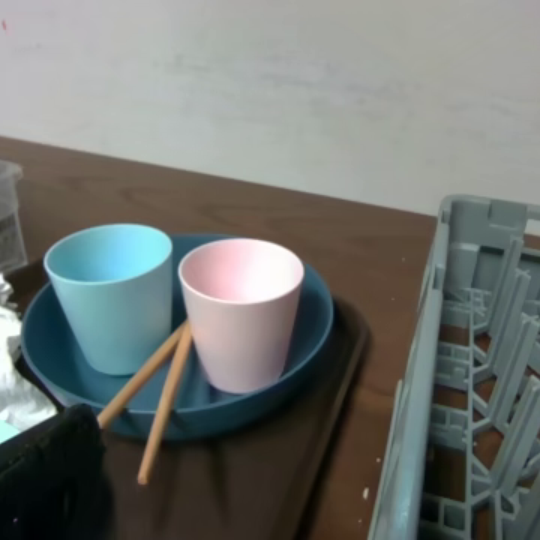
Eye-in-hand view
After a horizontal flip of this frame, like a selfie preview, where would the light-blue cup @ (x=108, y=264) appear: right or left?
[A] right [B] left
A
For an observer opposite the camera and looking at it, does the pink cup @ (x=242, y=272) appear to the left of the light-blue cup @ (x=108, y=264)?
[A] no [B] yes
B
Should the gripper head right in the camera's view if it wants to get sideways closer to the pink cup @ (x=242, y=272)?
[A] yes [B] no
B
